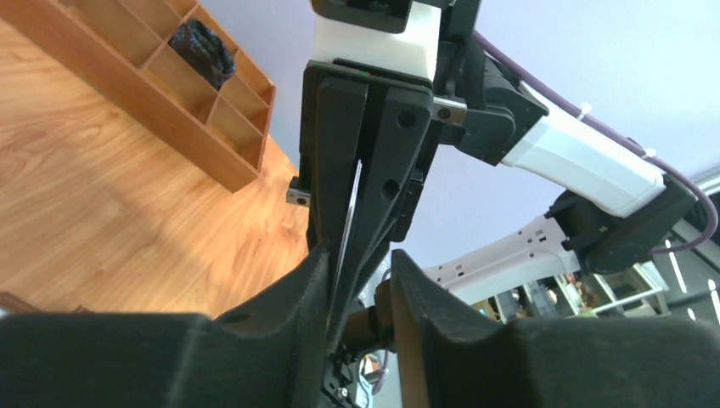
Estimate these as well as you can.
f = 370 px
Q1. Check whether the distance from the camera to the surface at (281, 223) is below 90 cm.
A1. yes

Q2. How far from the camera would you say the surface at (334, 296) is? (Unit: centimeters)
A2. Its depth is about 16.6 cm.

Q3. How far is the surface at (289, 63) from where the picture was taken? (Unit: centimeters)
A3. It's roughly 65.4 cm from the lens.

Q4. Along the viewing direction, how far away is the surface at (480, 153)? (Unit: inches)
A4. The depth is 10.5 in.

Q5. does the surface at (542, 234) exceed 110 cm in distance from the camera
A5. no

